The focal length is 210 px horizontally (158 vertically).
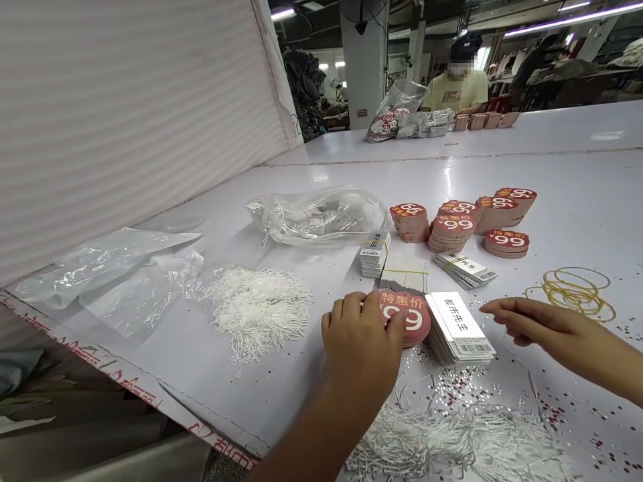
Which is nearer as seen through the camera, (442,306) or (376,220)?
(442,306)

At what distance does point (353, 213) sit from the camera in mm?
463

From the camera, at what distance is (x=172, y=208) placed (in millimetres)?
934

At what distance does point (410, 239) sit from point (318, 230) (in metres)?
0.206

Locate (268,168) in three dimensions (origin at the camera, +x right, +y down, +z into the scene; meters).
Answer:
(-0.307, -0.552, 1.206)

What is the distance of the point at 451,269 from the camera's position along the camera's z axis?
368mm

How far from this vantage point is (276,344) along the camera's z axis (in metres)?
0.316

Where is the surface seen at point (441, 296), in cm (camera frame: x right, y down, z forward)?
(15.6, 9.5, 27.2)

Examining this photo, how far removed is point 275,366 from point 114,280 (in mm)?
484

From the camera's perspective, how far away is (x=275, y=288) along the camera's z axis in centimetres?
36.9

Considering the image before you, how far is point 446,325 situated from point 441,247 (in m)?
0.206

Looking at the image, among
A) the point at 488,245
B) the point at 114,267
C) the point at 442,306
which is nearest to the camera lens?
the point at 442,306

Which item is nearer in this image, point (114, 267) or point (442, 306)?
point (442, 306)

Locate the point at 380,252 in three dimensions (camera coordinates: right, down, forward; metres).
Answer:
(0.103, 0.026, 0.362)

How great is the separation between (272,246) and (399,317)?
0.374 m

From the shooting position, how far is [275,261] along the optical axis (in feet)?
1.600

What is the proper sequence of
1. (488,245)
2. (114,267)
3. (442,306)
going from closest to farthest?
(442,306) → (488,245) → (114,267)

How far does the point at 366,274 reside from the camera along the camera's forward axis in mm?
389

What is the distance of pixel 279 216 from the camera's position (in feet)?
1.347

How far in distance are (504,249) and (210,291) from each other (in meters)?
0.580

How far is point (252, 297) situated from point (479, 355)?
0.312 m

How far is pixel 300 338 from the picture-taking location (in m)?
0.318
